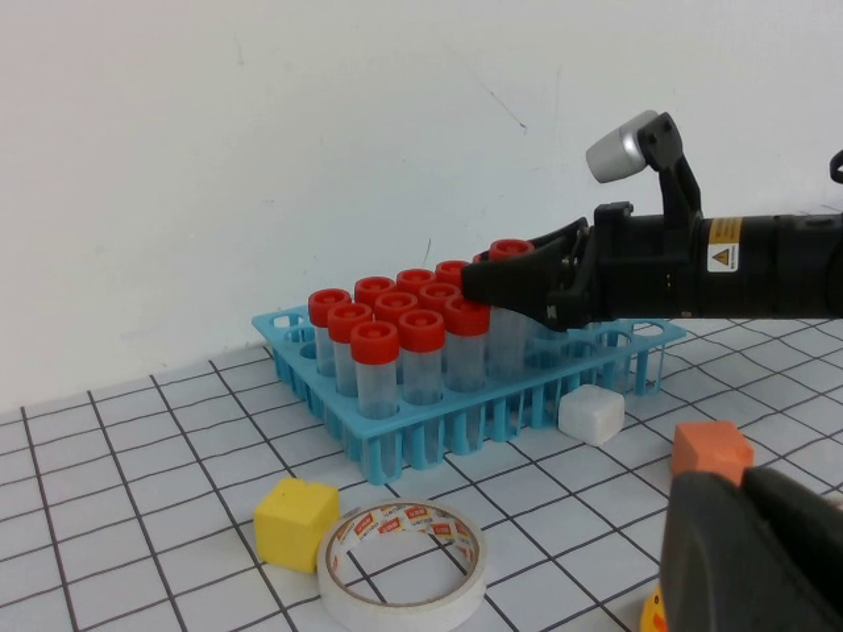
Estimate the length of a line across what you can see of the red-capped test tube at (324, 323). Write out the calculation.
Real span ≈ 5.4 cm
Edge pixels: (316, 360), (332, 288)
Apparent span = √((332 − 316)² + (360 − 288)²) = 74 px
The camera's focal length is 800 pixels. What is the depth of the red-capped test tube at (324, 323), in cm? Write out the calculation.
Depth = focal length × real span / apparent span = 800 × 5.4 / 74 = 58.4 cm
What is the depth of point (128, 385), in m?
0.670
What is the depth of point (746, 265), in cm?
42.1
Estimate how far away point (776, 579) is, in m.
0.083
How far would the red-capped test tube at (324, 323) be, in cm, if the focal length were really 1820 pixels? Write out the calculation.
Depth = focal length × real span / apparent span = 1820 × 5.4 / 74 = 132.8 cm
